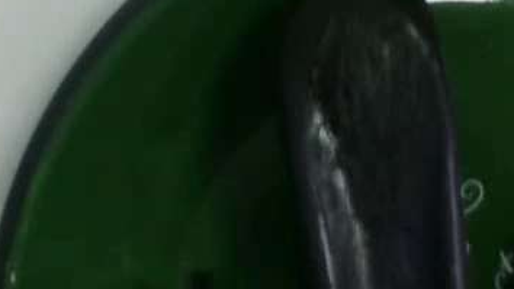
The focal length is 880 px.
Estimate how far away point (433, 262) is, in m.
0.190
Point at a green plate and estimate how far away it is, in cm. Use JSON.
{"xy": [113, 179], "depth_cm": 21.8}
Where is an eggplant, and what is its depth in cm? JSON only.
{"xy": [376, 195], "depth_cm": 19.1}
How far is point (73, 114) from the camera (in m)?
0.213
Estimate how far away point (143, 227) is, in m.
0.221
